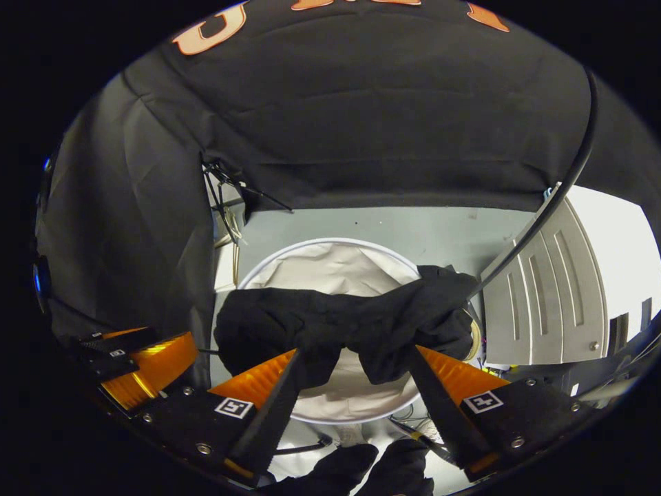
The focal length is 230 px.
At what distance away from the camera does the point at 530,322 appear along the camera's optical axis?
370 millimetres

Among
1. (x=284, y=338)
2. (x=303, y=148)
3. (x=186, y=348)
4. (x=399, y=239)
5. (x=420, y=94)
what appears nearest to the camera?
(x=186, y=348)

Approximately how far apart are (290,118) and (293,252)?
614mm

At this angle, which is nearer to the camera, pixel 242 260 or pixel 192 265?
pixel 192 265

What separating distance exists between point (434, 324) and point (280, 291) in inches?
10.40

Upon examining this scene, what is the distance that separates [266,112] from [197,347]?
3.641ft

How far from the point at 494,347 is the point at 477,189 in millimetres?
873

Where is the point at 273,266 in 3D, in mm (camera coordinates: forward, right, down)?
(424, -113, 42)

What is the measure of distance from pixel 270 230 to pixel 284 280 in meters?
0.750

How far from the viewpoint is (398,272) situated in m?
0.366

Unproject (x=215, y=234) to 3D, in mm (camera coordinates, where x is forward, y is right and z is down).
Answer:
(1055, -614, -83)

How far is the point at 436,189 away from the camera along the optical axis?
0.981m

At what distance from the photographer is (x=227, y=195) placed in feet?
3.444

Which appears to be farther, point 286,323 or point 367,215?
point 367,215

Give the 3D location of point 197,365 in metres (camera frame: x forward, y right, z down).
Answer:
(0.664, -0.568, 0.537)

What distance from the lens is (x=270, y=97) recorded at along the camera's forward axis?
0.588m

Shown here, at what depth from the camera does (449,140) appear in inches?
27.83

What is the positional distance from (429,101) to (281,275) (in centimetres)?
80.4

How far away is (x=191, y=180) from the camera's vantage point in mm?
816

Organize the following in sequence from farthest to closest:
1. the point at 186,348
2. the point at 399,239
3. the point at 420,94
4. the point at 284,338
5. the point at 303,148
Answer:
the point at 399,239, the point at 303,148, the point at 420,94, the point at 284,338, the point at 186,348

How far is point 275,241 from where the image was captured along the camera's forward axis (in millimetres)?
1092

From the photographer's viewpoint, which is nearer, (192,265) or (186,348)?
(186,348)

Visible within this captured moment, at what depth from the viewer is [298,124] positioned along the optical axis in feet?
2.324
